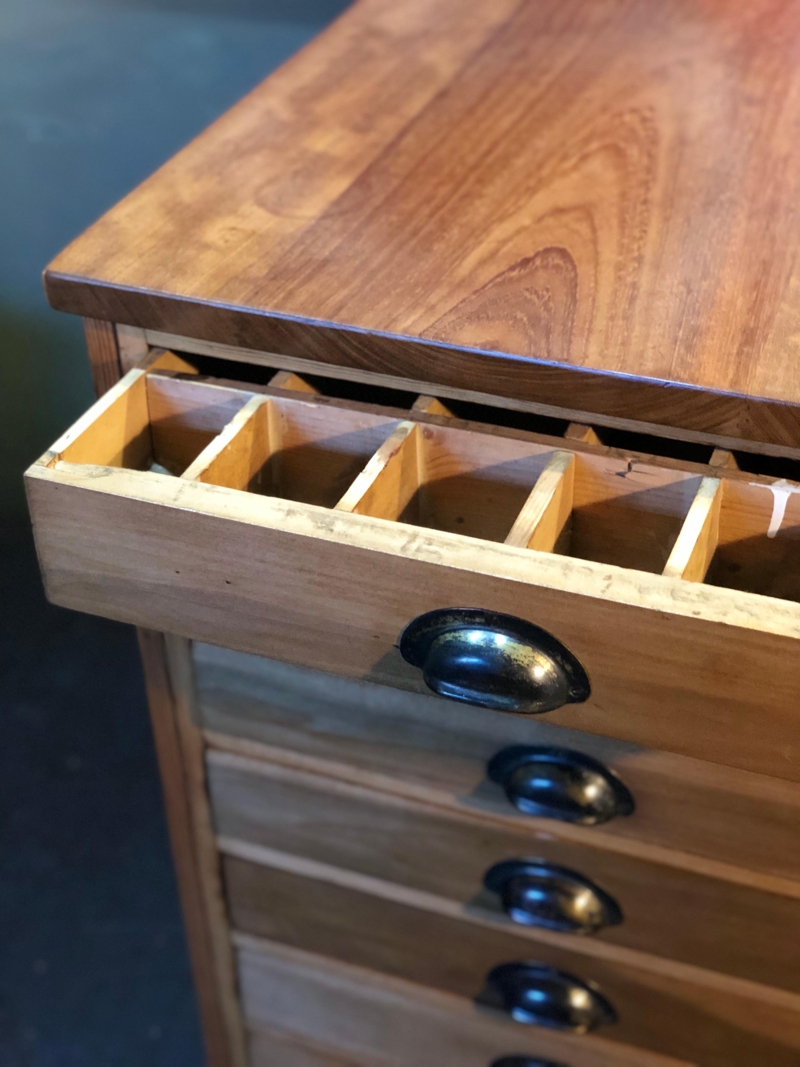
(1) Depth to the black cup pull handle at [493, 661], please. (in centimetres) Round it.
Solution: approx. 71 centimetres
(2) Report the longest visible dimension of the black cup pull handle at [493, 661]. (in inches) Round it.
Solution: approx. 4 inches
